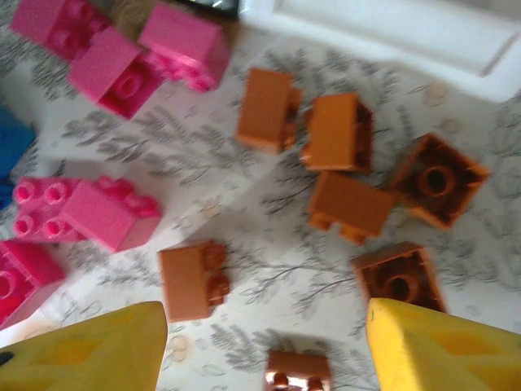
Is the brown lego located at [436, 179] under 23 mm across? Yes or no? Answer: no
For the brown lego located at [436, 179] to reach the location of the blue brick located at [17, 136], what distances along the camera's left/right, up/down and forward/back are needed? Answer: left: 205 mm, up: 23 mm and forward: 20 mm
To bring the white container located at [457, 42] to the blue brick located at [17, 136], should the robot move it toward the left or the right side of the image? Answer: left
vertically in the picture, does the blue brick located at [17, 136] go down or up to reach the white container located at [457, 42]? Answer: up
